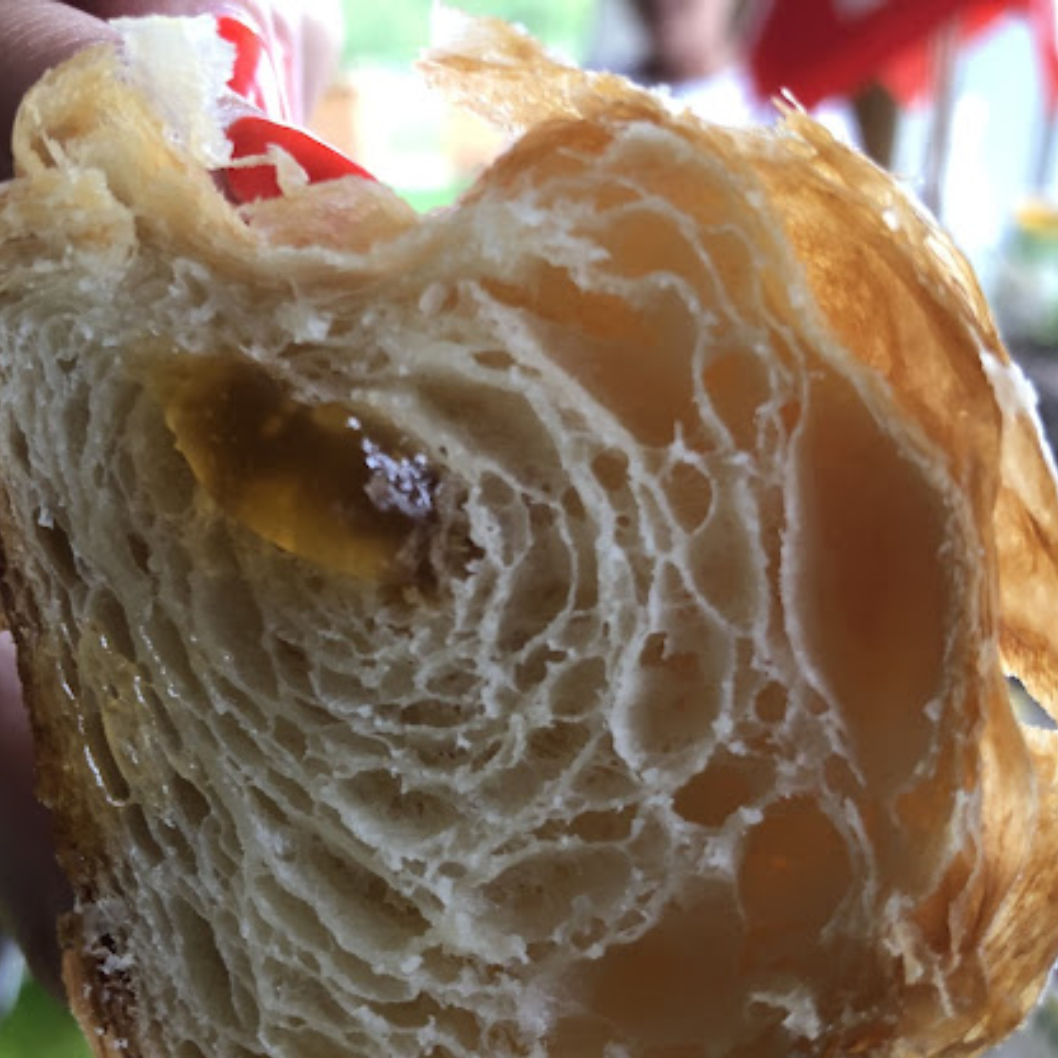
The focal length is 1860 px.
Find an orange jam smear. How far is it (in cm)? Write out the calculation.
Position in the image: (301, 466)
Opposite edges: (151, 372), (423, 545)
Size in the image = √((423 - 151)² + (545 - 372)²) = 322 px
Physical size ≈ 2.0 cm
Distance from the camera = focal length × physical size / size in the image = 1860 × 2.0 / 322 = 11.6 cm
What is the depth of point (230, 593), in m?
0.121
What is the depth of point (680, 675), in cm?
11.5
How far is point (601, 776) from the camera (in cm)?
11.8
